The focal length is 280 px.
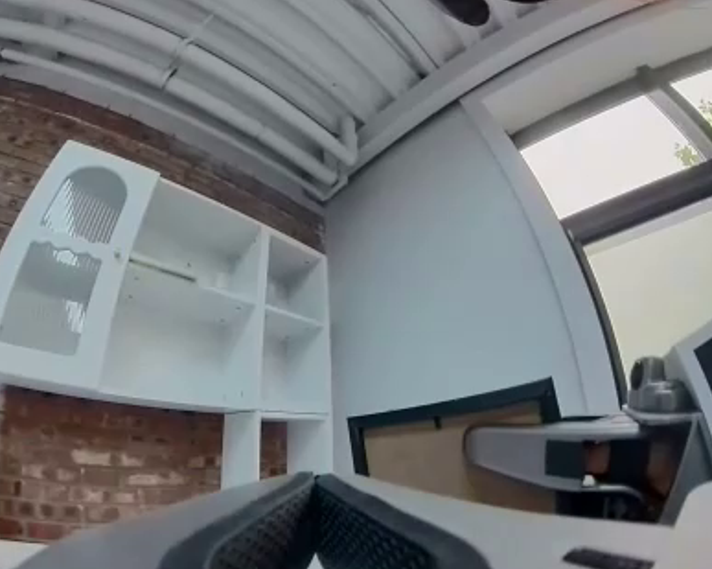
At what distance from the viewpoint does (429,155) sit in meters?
1.477

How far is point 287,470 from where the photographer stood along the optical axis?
85.6 centimetres

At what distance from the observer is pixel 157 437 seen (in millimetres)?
653

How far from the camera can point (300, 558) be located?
0.072 metres

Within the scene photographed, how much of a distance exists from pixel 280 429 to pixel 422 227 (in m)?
1.106

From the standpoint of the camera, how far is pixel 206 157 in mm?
1310

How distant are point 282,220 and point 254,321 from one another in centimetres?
91.7

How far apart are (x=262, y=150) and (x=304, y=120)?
0.288m

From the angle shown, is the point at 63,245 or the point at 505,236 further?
the point at 505,236

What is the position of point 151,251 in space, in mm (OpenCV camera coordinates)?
(-697, -144, 825)

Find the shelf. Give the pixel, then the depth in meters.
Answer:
[186,337], 0.820 meters

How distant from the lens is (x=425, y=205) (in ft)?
4.495

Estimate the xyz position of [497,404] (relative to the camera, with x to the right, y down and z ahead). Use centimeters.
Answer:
(9.5, 7.4, 16.3)

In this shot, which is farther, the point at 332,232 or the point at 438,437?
the point at 332,232

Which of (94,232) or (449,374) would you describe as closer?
(94,232)

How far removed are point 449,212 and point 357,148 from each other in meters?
0.774

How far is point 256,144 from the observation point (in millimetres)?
1369

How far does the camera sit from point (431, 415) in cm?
18.1
